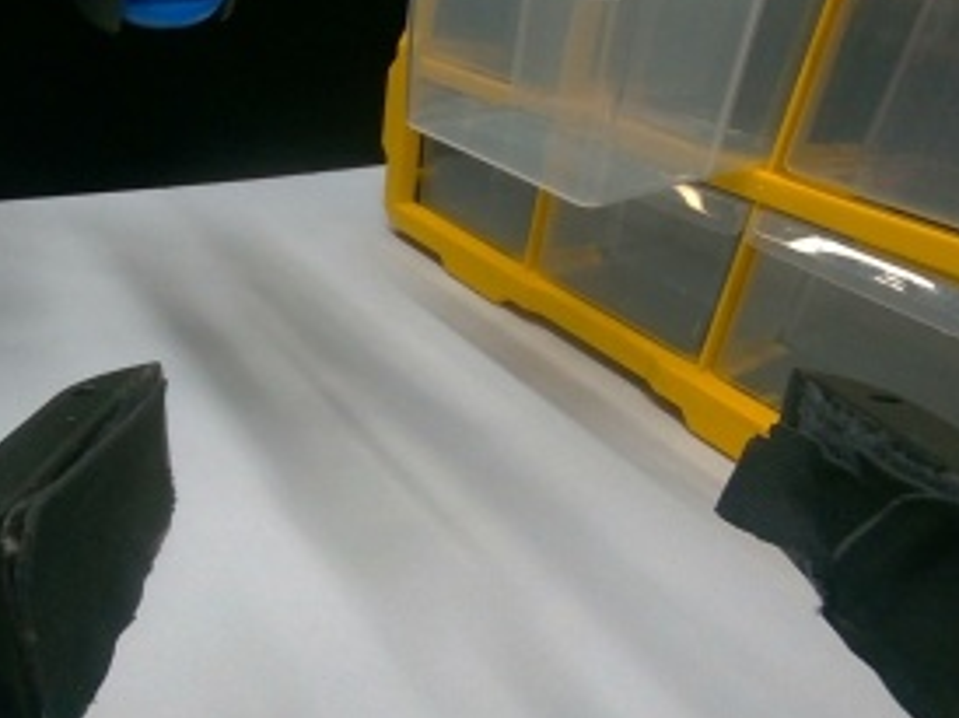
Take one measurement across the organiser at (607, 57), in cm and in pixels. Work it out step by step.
Physical span: about 15.2 cm
Opposite edges: (411, 77), (792, 77)
Span in pixels = 792 - 411 = 381 px
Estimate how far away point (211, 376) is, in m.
0.36
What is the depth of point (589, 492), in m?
0.31
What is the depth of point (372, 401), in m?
0.36
